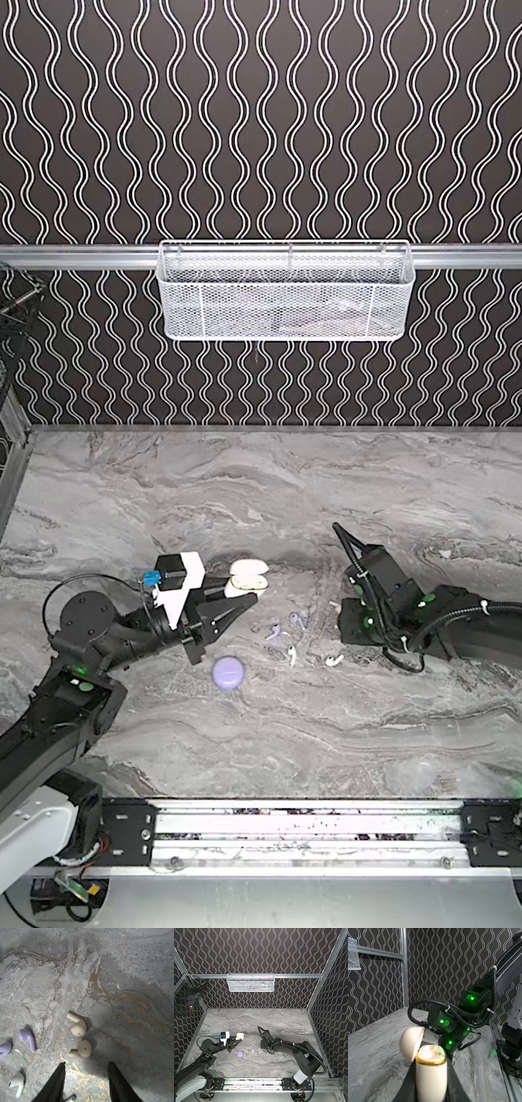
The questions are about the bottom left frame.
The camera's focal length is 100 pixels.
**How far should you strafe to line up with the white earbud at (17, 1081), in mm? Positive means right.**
-90

